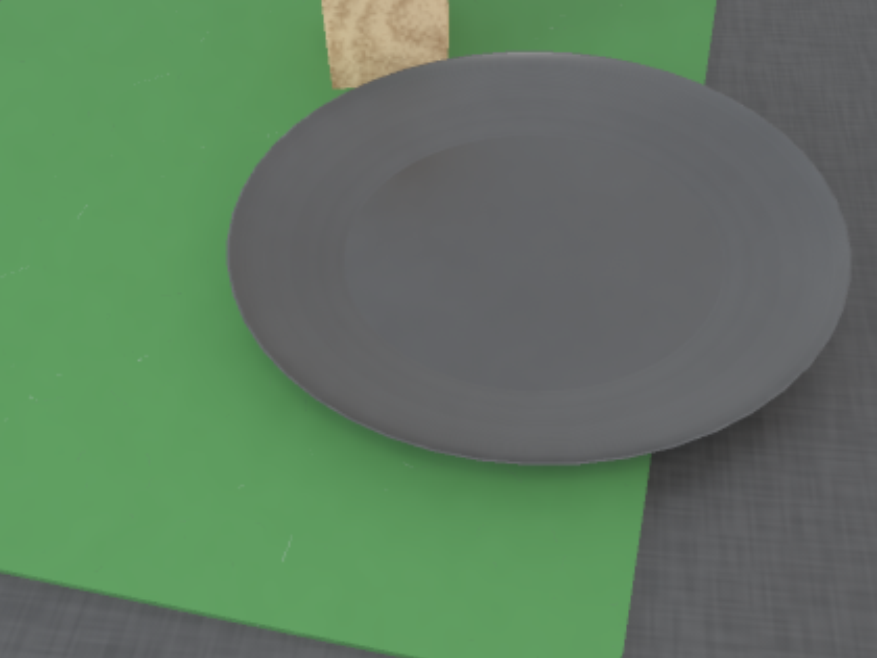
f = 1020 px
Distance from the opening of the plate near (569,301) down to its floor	1.7 centimetres
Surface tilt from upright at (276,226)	72 degrees
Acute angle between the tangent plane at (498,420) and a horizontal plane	16 degrees
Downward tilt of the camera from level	46 degrees
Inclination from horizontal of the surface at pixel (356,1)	90 degrees
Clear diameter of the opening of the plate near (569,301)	26.1 centimetres
